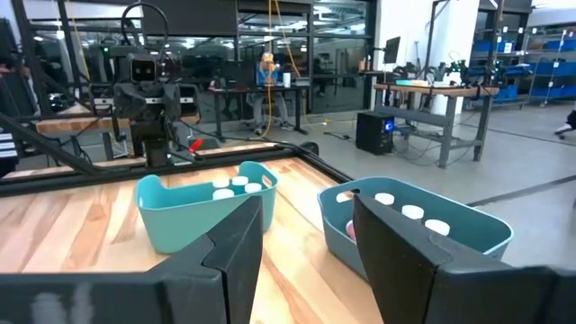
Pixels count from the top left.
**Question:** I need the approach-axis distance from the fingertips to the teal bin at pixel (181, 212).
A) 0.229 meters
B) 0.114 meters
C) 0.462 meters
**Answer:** A

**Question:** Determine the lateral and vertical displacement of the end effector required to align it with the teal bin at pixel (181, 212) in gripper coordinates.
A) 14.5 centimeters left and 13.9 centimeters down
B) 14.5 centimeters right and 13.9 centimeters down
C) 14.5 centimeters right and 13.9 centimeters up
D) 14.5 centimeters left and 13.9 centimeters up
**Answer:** A

